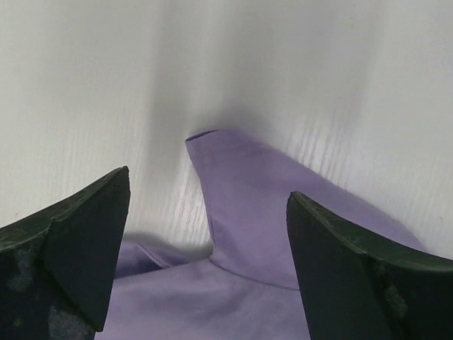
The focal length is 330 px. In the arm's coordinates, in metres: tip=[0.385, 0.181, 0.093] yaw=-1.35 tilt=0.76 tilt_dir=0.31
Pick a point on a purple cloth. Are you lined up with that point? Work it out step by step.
Purple cloth: pixel (226, 297)
Where the gripper would land if lowered straight down: (215, 169)
Gap right in the image ≈ 0.008 m
Gap up in the image ≈ -0.096 m
Image right, in the arm's axes = (cos(yaw), sin(yaw)) = (cos(-1.35), sin(-1.35)) = (0.219, -0.976)
Image up, in the arm's axes = (-sin(yaw), cos(yaw)) = (0.976, 0.219)
Move = gap right × image right + gap up × image up = 0.008 × (0.219, -0.976) + (-0.096) × (0.976, 0.219) = (-0.092, -0.029) m
Goal = tip + move = (0.385, 0.181) + (-0.092, -0.029) = (0.293, 0.152) m
Length of the move = √((-0.092)² + (-0.029)²) = 0.096 m
Lined up (within 0.02 m)? 0.096 ≥ 0.02, so no
